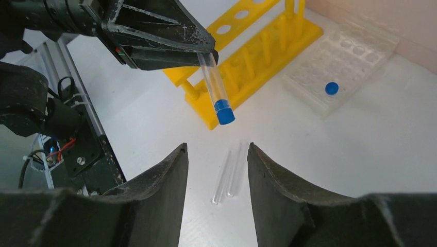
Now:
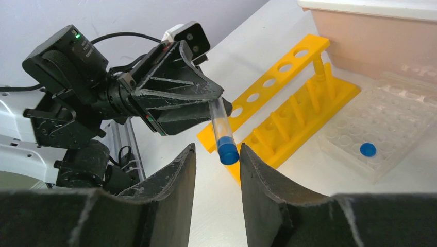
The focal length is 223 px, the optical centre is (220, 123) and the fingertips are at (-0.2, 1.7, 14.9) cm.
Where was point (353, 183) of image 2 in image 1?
[305, 119]
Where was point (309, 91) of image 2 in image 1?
[278, 29]
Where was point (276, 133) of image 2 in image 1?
[242, 70]
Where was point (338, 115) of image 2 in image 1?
[301, 55]
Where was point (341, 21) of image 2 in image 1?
out of view
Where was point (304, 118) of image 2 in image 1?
[271, 57]
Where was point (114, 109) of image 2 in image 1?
[55, 22]
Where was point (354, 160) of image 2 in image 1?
[312, 98]
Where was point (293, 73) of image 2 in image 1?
[268, 7]
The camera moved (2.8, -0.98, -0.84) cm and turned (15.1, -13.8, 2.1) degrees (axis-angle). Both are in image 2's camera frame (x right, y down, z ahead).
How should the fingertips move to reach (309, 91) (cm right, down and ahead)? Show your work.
In image 1: (278, 29)
Lens distortion: small
Corrected for the turn = (278, 29) rotated by (-15.1, 13.8, -2.1) degrees = (331, 84)
Disparity in x = 331 − 309 = 22 px
Pixels from centre = 331 − 220 = 111 px
Depth = (focal length × move right − pixels from centre × move ahead) / disparity = (223 × 2.8 − 111 × (-0.84)) / 22 = (624.4 − (-93.24)) / 22 = 717.64 / 22 = 32.6 cm
Right of the camera ≈ 13.2 cm
Down from the camera ≈ -4.7 cm
From the fingertips = (right, down, depth) − fingertips = (13.2, -4.7, 32.6) − (-0.2, 1.7, 14.9) = (13.4, -6.4, 17.7) cm
Would the fingertips close on that exact spot? no
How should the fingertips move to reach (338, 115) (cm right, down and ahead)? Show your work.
In image 1: (301, 55)
Lens distortion: small
Corrected for the turn = (301, 55) rotated by (-15.1, 13.8, -2.1) degrees = (361, 107)
Disparity in x = 361 − 338 = 23 px
Pixels from centre = 361 − 220 = 141 px
Depth = (focal length × move right − pixels from centre × move ahead) / disparity = (223 × 2.8 − 141 × (-0.84)) / 23 = (624.4 − (-118.44)) / 23 = 742.84 / 23 = 32.3 cm
Right of the camera ≈ 17.3 cm
Down from the camera ≈ -1.3 cm
From the fingertips = (right, down, depth) − fingertips = (17.3, -1.3, 32.3) − (-0.2, 1.7, 14.9) = (17.5, -3.0, 17.4) cm
Would the fingertips close on that exact spot? no
